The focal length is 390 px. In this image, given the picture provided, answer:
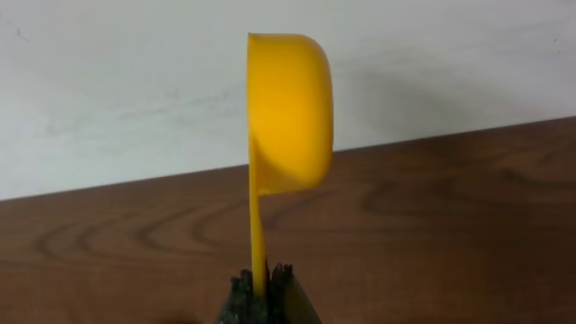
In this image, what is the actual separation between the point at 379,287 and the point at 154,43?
371mm

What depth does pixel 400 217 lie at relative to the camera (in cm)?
48.5

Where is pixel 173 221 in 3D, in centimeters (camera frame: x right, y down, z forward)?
(-17.0, 8.9, 56.1)

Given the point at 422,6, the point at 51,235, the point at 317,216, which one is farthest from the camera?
the point at 51,235

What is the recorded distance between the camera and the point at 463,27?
0.41 metres

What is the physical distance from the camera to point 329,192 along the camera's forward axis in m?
0.53

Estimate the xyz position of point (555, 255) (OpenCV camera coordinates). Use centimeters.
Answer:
(27.5, 9.8, 42.0)

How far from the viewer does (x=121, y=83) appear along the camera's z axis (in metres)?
0.46

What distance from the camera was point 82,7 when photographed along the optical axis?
0.38m

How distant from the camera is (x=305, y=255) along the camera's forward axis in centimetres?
48.3

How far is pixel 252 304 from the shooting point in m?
0.08

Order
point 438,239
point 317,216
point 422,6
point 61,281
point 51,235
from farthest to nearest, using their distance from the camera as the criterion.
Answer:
point 51,235 → point 61,281 → point 317,216 → point 438,239 → point 422,6

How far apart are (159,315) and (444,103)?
0.45 meters

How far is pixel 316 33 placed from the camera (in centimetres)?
41.5

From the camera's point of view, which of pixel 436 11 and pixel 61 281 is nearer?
pixel 436 11

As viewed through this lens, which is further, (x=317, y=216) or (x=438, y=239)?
(x=317, y=216)

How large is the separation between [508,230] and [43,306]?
24.43 inches

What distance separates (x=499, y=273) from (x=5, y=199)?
80.5cm

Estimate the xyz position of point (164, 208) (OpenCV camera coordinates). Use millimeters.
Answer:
(-191, 72, 581)

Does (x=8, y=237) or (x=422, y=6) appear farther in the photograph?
(x=8, y=237)

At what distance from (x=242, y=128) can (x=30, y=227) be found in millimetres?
427

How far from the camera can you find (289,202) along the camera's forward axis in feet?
1.75

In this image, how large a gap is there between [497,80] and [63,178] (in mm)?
653
